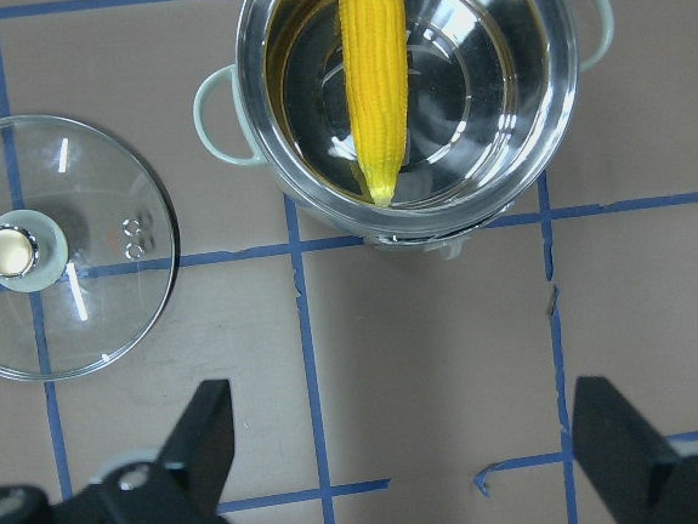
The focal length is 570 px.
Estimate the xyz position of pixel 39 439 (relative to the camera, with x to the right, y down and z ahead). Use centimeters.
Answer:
(-28.9, 16.6, 53.5)

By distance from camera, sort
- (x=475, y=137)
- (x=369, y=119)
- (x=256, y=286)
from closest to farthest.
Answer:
1. (x=369, y=119)
2. (x=475, y=137)
3. (x=256, y=286)

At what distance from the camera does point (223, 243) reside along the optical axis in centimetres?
53.1

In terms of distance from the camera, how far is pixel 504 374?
551 mm

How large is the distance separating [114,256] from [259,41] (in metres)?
0.253

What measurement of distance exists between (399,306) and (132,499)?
1.493 feet

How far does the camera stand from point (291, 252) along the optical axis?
53.4 cm

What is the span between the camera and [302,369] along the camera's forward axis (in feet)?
1.780

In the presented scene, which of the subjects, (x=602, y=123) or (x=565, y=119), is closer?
(x=565, y=119)

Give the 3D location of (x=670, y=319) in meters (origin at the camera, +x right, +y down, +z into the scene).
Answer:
(0.318, 0.057, 0.555)

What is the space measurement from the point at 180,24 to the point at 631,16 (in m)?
0.422

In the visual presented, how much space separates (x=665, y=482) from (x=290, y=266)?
44.6 cm

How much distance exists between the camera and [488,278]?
1.783ft

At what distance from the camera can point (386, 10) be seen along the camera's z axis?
42.3 centimetres

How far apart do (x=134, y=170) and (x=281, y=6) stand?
218mm

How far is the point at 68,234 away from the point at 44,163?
0.068 m

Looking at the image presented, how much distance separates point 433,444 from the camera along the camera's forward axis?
0.554m

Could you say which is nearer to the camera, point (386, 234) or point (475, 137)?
point (386, 234)

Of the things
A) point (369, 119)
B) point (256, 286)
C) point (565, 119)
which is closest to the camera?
point (565, 119)

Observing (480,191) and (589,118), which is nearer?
(480,191)

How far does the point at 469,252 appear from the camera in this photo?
21.28 inches

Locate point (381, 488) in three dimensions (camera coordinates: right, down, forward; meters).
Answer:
(0.032, 0.221, 0.555)

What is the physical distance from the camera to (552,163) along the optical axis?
1.767 ft
